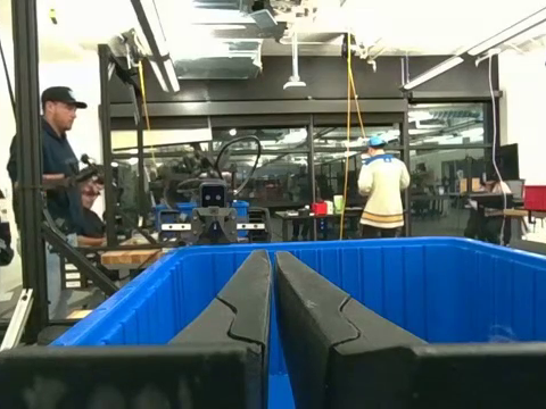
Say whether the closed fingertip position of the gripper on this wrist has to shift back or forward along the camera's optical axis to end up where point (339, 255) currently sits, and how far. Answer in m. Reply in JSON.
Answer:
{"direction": "forward", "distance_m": 0.461}

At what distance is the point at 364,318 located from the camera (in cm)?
6.7

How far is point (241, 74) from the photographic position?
14.937 feet

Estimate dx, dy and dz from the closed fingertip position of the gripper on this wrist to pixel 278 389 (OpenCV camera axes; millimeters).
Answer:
(5, 244, 417)

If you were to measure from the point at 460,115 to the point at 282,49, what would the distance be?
2609 millimetres

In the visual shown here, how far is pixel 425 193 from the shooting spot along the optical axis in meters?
5.232

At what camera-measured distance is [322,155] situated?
503.8cm

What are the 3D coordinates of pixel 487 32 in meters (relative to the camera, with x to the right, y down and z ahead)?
(2.347, -1.893, 4.215)

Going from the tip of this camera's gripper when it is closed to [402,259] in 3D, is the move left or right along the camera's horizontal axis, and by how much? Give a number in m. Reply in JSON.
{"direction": "right", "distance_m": 0.192}

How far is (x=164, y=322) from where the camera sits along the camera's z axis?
401 millimetres

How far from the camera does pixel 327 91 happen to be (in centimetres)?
501.8

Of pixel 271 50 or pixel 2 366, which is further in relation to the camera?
pixel 271 50

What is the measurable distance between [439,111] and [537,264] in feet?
17.682

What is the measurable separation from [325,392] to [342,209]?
4.661 metres

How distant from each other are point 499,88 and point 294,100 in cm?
281.5

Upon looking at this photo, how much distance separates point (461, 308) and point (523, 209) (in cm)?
341.0

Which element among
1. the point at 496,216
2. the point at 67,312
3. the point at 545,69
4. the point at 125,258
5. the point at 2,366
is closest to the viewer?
the point at 2,366

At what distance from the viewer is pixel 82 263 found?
0.717 m

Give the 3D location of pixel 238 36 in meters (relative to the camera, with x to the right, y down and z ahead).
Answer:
(-0.369, -1.764, 3.862)

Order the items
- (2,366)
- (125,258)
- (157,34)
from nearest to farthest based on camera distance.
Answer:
(2,366) → (125,258) → (157,34)

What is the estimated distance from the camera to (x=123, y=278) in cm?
173.6

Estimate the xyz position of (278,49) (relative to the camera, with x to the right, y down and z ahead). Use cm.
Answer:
(6.0, -201.4, 480.8)

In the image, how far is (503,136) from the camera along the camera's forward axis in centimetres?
520.1

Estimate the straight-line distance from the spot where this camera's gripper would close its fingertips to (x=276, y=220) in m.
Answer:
4.834

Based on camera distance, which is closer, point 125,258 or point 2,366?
point 2,366

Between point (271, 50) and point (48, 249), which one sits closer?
point (48, 249)

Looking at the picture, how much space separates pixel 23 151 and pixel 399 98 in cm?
513.0
